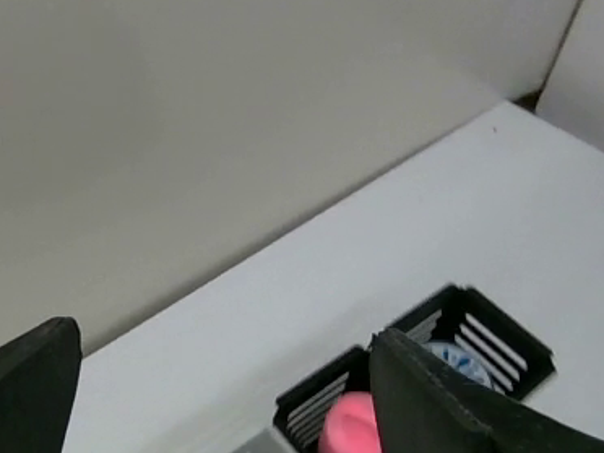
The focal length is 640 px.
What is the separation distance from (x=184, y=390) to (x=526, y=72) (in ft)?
1.88

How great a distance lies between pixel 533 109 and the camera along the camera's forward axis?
86.8cm

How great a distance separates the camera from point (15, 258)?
0.38 metres

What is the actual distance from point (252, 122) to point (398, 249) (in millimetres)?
208

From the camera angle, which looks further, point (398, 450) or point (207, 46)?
point (207, 46)

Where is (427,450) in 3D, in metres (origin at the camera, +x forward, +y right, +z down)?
(0.101, 0.020, 0.035)

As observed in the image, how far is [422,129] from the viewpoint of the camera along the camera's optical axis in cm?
69.5

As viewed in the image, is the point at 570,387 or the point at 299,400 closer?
the point at 299,400

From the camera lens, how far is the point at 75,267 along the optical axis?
424 millimetres

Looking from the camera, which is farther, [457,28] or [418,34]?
[457,28]

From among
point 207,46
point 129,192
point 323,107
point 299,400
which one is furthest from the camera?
point 323,107

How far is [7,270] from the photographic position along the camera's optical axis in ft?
1.24

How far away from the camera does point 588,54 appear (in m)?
0.79

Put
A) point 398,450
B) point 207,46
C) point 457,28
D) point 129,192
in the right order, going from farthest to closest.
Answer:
point 457,28
point 129,192
point 207,46
point 398,450

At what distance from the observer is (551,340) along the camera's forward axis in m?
0.55

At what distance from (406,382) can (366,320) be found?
0.43m

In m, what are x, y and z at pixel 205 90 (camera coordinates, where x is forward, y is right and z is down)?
(0.416, -0.063, -0.088)

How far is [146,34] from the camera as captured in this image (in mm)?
355

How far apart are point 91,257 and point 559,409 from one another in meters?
0.37

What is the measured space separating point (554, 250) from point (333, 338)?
247 millimetres

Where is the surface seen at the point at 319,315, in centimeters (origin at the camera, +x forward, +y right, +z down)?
(53.9, 1.4, 7.6)

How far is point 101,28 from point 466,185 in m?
0.45

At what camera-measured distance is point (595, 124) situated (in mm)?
817
